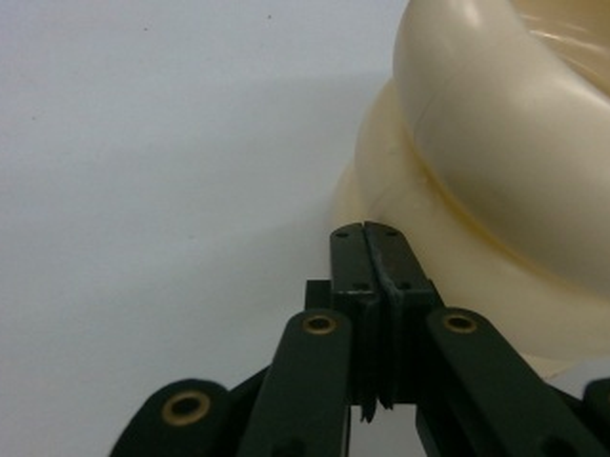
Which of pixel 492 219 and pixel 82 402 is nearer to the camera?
pixel 492 219

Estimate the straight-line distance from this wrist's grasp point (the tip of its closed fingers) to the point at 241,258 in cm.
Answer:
5.4

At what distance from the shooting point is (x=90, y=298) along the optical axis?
0.134 m

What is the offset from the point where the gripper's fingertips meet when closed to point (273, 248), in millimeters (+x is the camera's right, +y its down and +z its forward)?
(-28, 0, 42)

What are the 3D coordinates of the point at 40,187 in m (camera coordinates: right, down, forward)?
(-0.093, -0.015, 0.152)

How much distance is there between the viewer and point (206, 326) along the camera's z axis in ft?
0.444

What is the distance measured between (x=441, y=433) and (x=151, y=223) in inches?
4.72

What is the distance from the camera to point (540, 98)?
0.224 ft

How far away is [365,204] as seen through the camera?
12.7 centimetres

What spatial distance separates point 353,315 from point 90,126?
14.3 cm

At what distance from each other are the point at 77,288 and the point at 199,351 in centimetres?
4.4

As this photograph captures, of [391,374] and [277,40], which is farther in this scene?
[277,40]

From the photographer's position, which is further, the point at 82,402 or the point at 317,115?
the point at 317,115

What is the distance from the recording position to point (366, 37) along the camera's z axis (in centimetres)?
24.0

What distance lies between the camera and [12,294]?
131 mm

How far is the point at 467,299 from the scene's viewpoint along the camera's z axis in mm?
98

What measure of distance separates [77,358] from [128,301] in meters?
0.021

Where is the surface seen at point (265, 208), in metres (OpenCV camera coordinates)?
(-0.015, -0.008, 0.164)

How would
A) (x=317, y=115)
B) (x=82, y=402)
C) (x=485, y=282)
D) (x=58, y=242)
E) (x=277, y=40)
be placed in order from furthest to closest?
(x=277, y=40) → (x=317, y=115) → (x=58, y=242) → (x=82, y=402) → (x=485, y=282)

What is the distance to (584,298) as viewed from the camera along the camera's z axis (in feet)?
0.351

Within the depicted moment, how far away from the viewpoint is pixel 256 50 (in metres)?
0.215

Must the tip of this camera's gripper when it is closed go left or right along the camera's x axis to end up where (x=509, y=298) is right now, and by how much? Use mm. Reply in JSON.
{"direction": "right", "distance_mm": 31}

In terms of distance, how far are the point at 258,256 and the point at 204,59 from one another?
0.110 metres

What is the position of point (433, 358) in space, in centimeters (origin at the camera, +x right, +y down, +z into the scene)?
(2.1, 2.2, 6.7)

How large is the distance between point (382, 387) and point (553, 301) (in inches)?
2.12

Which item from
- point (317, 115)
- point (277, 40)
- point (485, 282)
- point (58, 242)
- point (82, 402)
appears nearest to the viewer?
point (485, 282)

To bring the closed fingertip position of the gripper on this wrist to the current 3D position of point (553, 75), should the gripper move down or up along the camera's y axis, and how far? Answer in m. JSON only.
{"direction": "up", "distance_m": 0.034}
